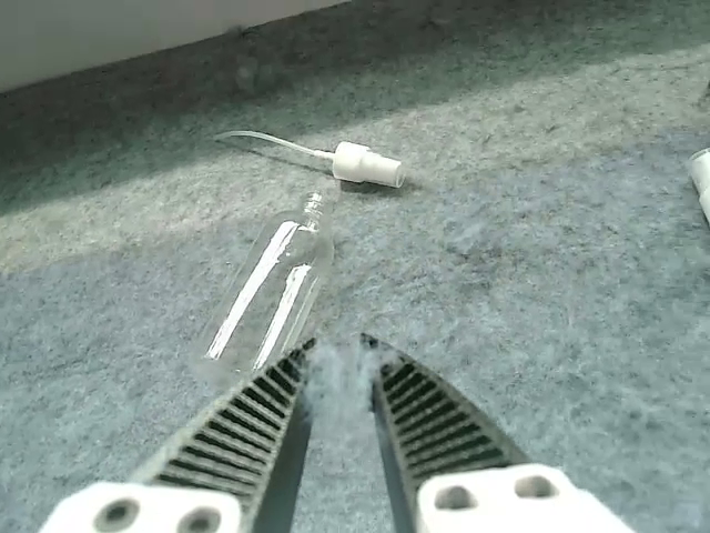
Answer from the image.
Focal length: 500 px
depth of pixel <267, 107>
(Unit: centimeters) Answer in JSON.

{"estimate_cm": 37.4}

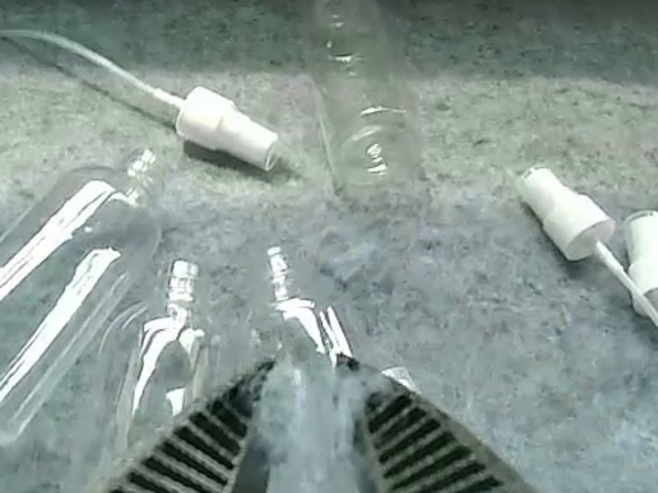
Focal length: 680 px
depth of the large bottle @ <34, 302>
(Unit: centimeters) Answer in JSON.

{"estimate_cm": 24.0}

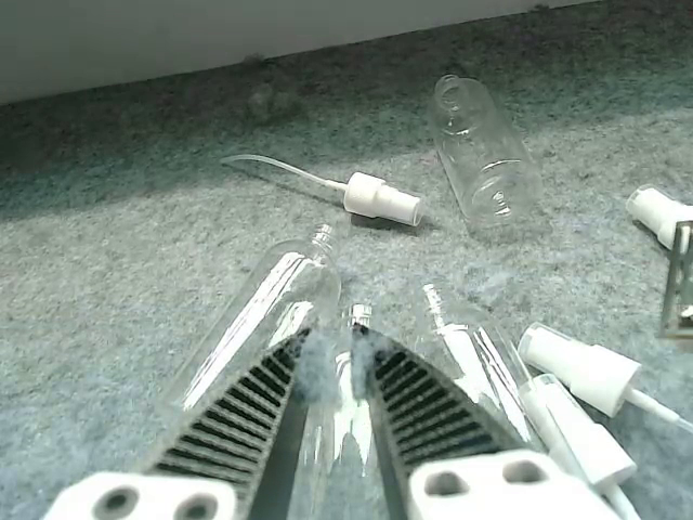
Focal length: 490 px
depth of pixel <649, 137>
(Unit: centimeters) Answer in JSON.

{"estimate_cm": 30.0}

